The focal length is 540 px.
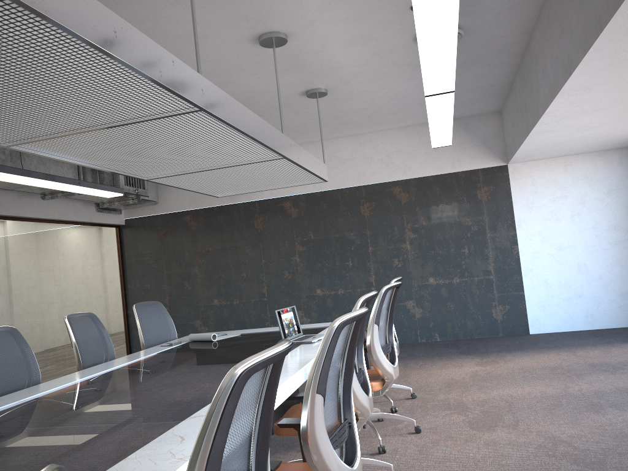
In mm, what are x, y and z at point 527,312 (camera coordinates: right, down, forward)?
(3151, 1138, 8041)

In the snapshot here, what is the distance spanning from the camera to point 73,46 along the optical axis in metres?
2.15

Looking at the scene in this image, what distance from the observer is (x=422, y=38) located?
2.79 m

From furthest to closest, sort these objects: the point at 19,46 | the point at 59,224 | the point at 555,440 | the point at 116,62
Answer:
1. the point at 59,224
2. the point at 555,440
3. the point at 116,62
4. the point at 19,46

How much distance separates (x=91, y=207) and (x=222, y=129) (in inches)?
236

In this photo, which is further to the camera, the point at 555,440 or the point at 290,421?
the point at 555,440

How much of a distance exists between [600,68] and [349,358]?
3.02m

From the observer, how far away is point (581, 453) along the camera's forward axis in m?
3.41

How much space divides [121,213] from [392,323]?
6.67 m

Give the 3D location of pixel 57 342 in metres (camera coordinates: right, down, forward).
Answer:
(-3.70, 1.55, 7.86)

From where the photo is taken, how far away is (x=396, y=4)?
14.2ft

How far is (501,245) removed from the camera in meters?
8.15

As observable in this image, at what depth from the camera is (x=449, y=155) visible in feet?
27.4

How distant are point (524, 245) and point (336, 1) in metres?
5.25

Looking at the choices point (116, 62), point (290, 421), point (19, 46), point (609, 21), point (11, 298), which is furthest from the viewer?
point (11, 298)

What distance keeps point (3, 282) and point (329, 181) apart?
484cm

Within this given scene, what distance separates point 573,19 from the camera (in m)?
3.78

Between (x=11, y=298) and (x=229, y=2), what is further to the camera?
(x=11, y=298)

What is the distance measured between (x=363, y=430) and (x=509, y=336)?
440 centimetres

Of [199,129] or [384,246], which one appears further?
[384,246]

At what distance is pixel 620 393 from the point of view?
459 centimetres

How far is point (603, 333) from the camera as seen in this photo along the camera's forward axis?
293 inches

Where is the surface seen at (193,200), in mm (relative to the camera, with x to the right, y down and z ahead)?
(-2073, -596, 9357)
